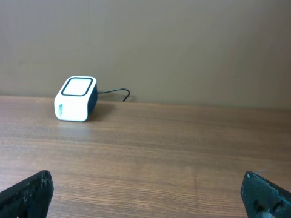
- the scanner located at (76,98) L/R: Left
